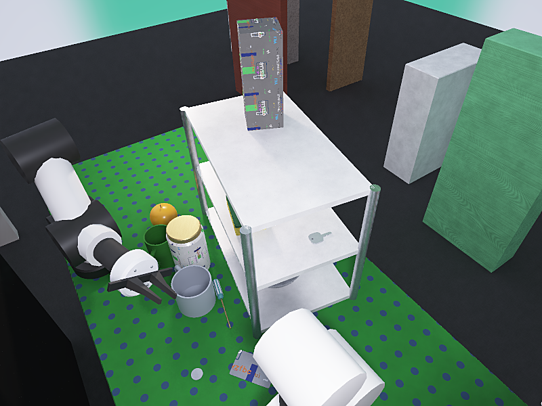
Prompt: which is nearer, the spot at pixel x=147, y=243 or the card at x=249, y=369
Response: the card at x=249, y=369

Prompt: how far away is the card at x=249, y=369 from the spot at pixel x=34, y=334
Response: 923mm

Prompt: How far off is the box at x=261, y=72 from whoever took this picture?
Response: 729mm

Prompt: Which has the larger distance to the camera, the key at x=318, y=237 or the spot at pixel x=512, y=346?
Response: the spot at pixel x=512, y=346

